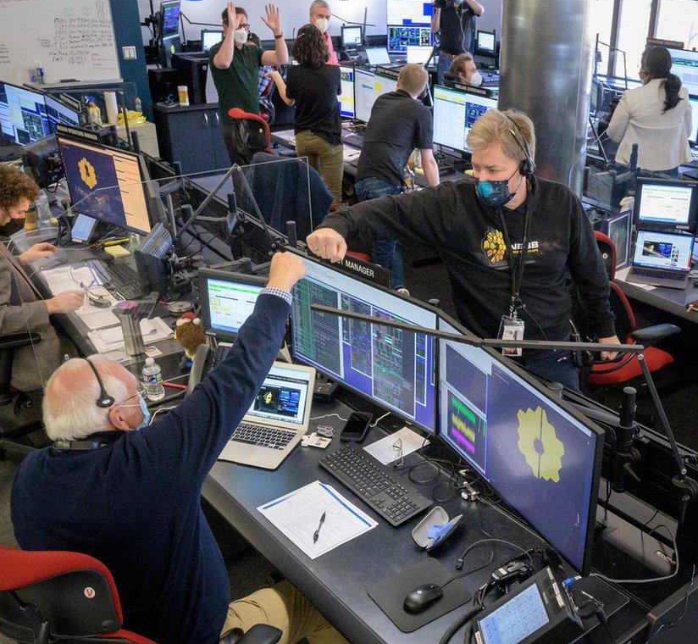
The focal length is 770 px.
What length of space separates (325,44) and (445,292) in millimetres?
1952

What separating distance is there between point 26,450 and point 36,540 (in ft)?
6.44

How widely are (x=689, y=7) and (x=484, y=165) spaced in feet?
23.1

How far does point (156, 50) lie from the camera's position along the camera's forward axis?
315 inches

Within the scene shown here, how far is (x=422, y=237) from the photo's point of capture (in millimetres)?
2717

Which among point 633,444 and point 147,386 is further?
point 147,386

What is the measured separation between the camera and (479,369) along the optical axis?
6.14 feet

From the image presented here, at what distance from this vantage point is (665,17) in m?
8.52

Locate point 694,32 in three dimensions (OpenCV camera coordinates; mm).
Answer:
(3629, -3039, 8261)

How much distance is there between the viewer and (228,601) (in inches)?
77.4

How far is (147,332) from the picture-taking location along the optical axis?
10.3ft

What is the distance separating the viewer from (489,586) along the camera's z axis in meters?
1.79

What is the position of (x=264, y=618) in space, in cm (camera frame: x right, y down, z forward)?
(-22, 78, 201)

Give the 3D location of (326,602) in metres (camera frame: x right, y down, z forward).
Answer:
(-0.05, 0.67, 1.84)

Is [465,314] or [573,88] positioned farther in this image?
[573,88]

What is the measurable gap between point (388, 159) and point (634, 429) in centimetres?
316

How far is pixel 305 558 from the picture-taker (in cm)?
195

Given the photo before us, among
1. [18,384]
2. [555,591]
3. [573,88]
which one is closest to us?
[555,591]

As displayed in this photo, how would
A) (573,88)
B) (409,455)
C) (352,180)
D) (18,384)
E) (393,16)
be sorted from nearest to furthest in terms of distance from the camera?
(409,455), (18,384), (573,88), (352,180), (393,16)

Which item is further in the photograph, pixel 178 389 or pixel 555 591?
pixel 178 389

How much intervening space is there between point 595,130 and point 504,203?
3.54 meters

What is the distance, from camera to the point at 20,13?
6.61 metres

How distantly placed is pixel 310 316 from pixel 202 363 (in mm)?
435
